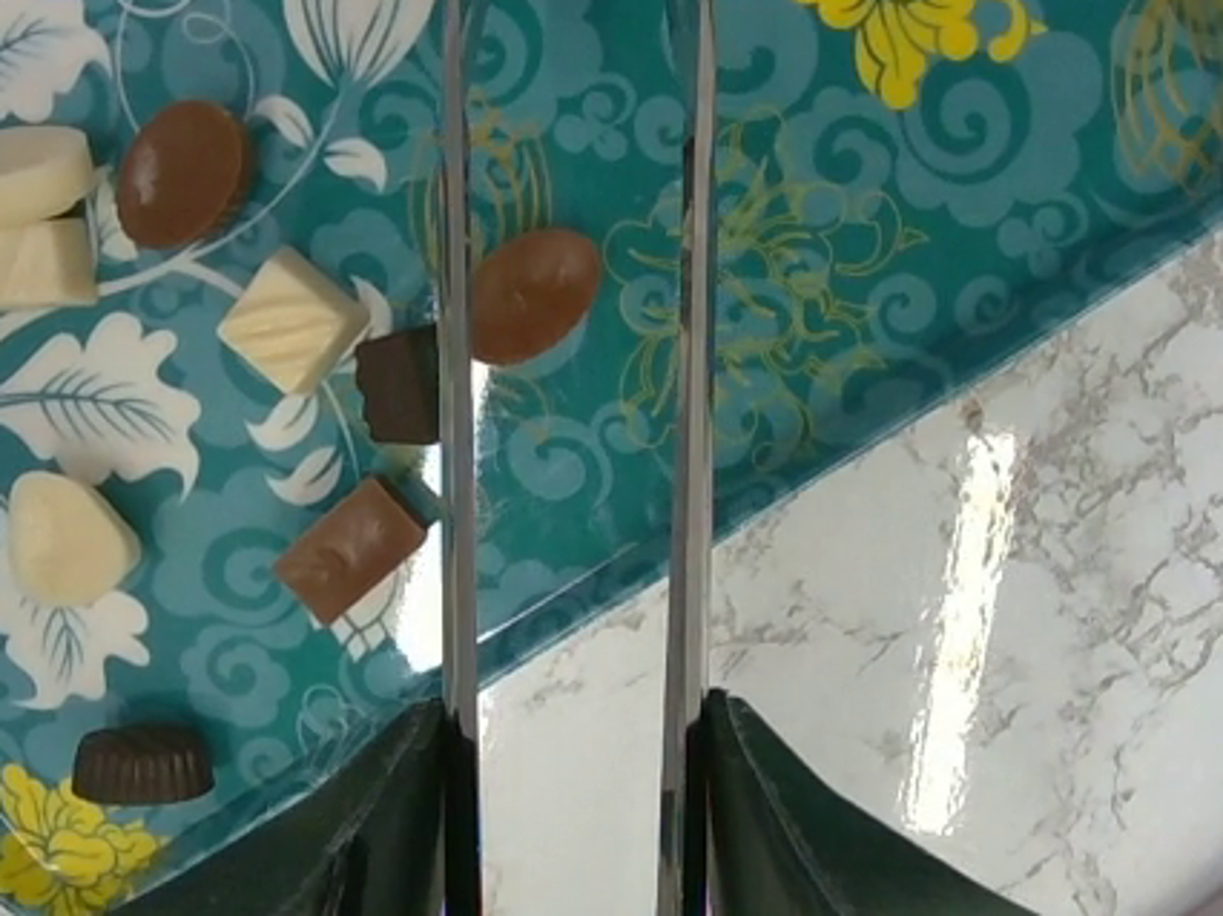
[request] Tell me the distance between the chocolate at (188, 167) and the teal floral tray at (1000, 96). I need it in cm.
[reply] 18.3 centimeters
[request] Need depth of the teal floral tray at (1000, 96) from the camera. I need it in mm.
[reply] 252 millimeters
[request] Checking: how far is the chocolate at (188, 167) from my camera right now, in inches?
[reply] 9.8 inches
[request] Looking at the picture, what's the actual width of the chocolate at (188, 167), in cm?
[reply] 3.0 centimeters
